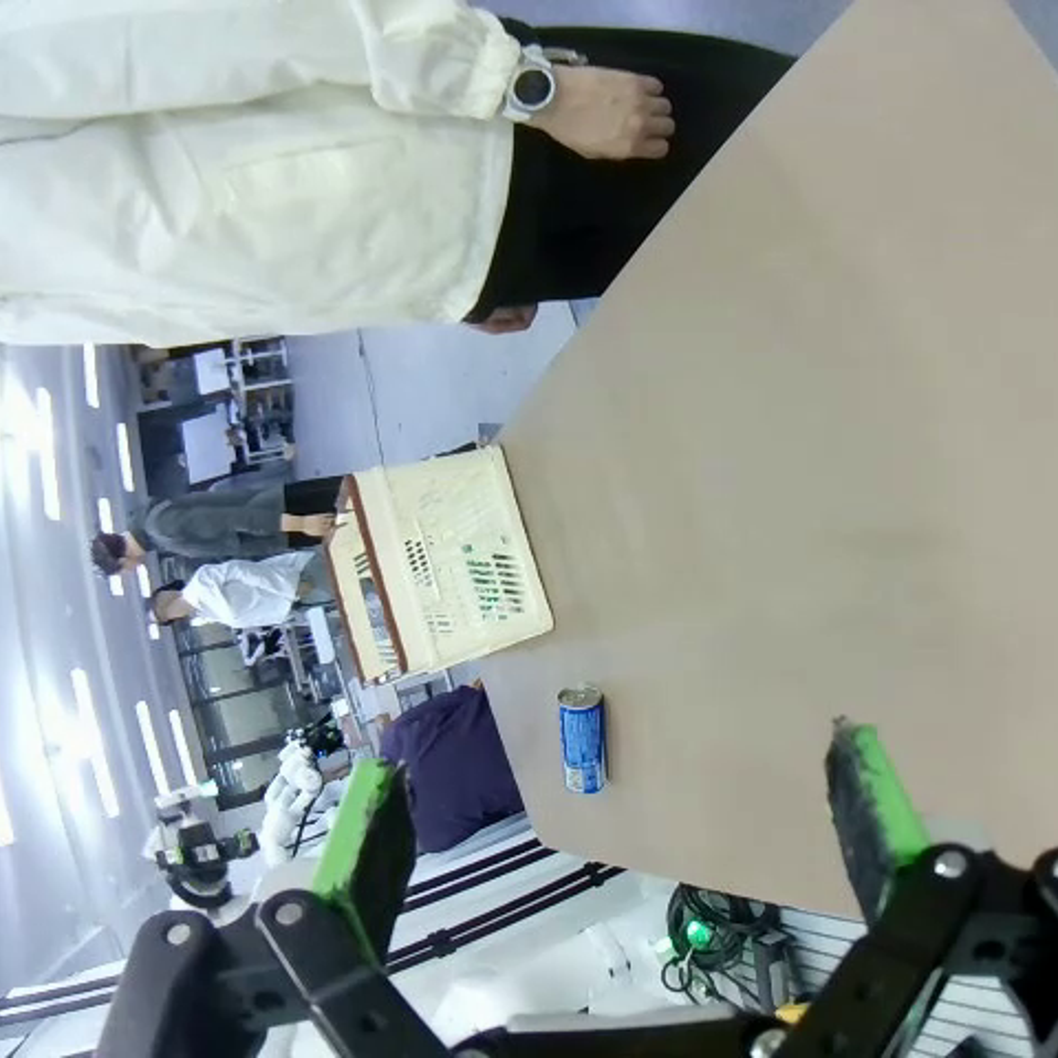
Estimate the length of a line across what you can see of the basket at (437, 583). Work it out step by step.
Actual span ≈ 25.7 cm
Opposite edges: (402, 466), (461, 663)
Span in the image = sqrt((461 - 402)^2 + (663 - 466)^2) = 206 px
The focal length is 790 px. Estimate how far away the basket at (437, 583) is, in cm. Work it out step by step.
Depth = focal length * actual span / span in the image = 790 * 25.7 / 206 = 98.6 cm
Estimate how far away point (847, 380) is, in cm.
50.0
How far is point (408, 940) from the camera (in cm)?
161.0
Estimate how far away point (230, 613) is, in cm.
340.8
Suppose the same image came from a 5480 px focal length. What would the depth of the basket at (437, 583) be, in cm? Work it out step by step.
Depth = focal length * actual span / span in the image = 5480 * 25.7 / 206 = 683.7 cm
